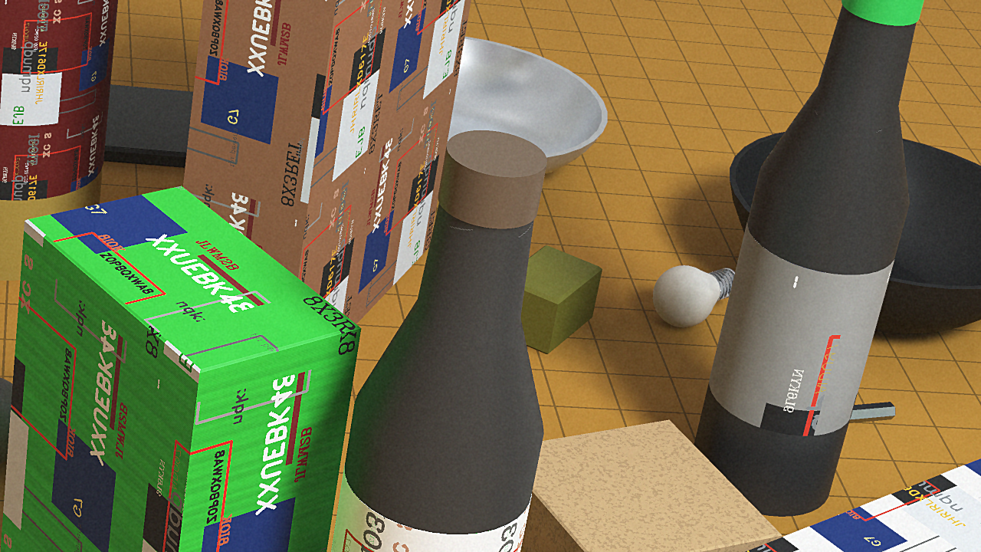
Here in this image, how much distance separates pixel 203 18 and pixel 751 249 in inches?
9.18

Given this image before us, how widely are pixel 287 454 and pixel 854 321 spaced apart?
0.275 m

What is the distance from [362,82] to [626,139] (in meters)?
0.335

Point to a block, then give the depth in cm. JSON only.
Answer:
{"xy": [557, 297], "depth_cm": 104.5}

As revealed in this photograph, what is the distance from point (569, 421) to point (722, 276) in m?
0.135

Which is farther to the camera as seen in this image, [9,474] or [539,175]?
[9,474]

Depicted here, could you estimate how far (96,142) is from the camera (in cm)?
103.8

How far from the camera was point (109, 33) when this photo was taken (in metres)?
1.018

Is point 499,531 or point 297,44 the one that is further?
point 297,44

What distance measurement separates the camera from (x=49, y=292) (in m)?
0.775

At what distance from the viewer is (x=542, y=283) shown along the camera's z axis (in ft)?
3.459

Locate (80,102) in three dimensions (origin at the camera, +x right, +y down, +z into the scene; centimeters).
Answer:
(-17.5, -7.4, 101.4)

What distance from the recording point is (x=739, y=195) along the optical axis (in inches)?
43.87

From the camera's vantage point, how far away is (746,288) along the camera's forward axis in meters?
0.940

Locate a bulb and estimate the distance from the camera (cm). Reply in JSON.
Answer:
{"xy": [690, 294], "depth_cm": 108.0}

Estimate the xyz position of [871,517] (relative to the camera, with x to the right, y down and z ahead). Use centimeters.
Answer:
(15.0, 9.5, 93.5)

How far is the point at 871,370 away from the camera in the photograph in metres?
1.092

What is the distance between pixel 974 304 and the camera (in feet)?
3.544

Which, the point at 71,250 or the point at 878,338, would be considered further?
the point at 878,338
